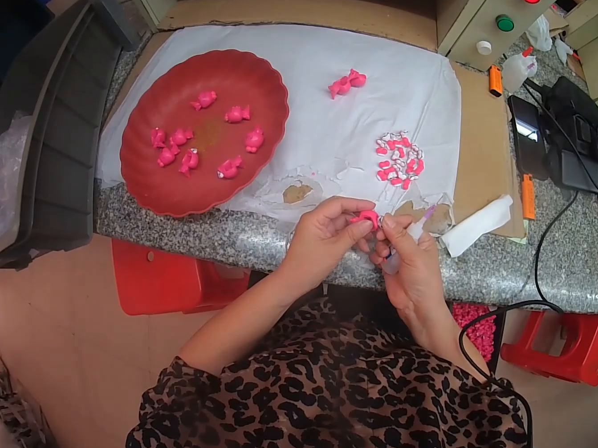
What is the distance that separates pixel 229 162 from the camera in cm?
34.6

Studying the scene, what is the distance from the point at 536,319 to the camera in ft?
2.76

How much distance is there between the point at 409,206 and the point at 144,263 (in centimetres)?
65.0

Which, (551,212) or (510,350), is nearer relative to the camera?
(551,212)

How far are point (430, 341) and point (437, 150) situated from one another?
0.26 meters

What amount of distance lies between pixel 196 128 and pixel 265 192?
0.519 ft

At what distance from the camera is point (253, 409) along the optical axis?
0.649 feet

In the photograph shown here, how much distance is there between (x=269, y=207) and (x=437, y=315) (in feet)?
0.80

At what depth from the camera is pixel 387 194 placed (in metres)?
0.34

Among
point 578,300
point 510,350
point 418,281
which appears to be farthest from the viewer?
point 510,350

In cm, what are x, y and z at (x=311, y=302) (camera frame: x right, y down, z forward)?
(2.0, 13.4, 45.7)

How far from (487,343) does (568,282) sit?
2.662 ft

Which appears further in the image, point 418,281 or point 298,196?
point 298,196

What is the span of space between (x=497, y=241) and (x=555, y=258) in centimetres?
15.3

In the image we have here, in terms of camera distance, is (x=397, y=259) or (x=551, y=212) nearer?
(x=397, y=259)

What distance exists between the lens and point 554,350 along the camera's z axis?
0.96m

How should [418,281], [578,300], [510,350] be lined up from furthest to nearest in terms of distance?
[510,350]
[578,300]
[418,281]

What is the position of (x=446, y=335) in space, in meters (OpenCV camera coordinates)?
(0.168, 0.128, 0.264)

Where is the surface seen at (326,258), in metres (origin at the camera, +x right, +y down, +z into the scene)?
(0.029, 0.036, 0.284)

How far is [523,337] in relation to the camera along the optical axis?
0.87 m

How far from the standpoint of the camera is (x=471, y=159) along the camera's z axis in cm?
34.5

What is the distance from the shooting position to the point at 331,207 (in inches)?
11.44

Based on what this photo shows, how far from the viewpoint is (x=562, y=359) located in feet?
1.96
